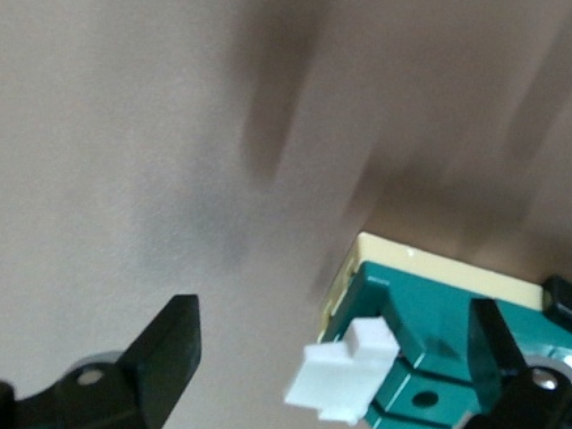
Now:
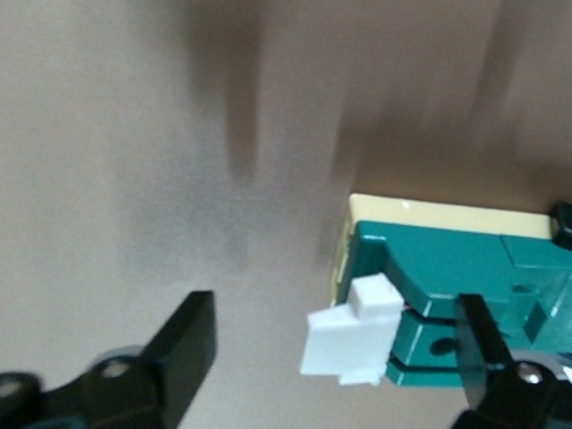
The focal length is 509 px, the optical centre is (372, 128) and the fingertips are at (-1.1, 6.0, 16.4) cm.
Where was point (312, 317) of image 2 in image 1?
[309, 348]
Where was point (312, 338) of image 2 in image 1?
[304, 369]
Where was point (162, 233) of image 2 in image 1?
[170, 234]
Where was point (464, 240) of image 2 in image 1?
[460, 297]
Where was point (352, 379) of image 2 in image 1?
[331, 416]
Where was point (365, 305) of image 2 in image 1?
[362, 346]
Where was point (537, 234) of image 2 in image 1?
[529, 304]
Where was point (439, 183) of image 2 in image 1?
[445, 237]
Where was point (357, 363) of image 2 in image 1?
[340, 402]
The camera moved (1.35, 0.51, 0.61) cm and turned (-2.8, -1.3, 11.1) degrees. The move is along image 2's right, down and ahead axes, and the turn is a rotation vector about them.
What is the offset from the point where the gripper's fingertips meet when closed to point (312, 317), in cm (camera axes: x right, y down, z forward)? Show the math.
Match in image 1: (309, 348)
Lens distortion: small
Without the rotation = (309, 348) rotated by (2.8, 1.3, -11.1) degrees = (362, 326)
Parallax in x = 362 − 312 = 50 px
Pixels from centre = 362 − 372 = -10 px
Depth = (focal length × move right − pixels from centre × move ahead) / parallax = (509 × 1.35 − (-10) × 0.61) / 50 = (687.15 − (-6.1)) / 50 = 693.25 / 50 = 13.9 cm
Right of the camera = (x − centre x) × depth / focal length = (312 − 372) × 13.9 / 509 = -1.6 cm
Down from the camera = (y − centre y) × depth / focal length = (317 − 128) × 13.9 / 509 = 5.2 cm
Offset = (right, down, depth) − fingertips = (-1.6, 5.2, 13.9) − (-1.1, 6.0, 16.4) = (-0.5, -0.8, -2.5) cm
Would closing now pinch that exact spot? maybe
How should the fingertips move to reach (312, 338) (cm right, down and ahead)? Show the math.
Match in image 1: (304, 369)
Lens distortion: small
Without the rotation = (304, 369) rotated by (2.8, 1.3, -11.1) degrees = (361, 346)
Parallax in x = 361 − 312 = 49 px
Pixels from centre = 361 − 372 = -11 px
Depth = (focal length × move right − pixels from centre × move ahead) / parallax = (509 × 1.35 − (-11) × 0.61) / 49 = (687.15 − (-6.71)) / 49 = 693.86 / 49 = 14.2 cm
Right of the camera = (x − centre x) × depth / focal length = (312 − 372) × 14.2 / 509 = -1.7 cm
Down from the camera = (y − centre y) × depth / focal length = (338 − 128) × 14.2 / 509 = 5.9 cm
Offset = (right, down, depth) − fingertips = (-1.7, 5.9, 14.2) − (-1.1, 6.0, 16.4) = (-0.6, -0.1, -2.2) cm
Would closing now pinch that exact spot? yes
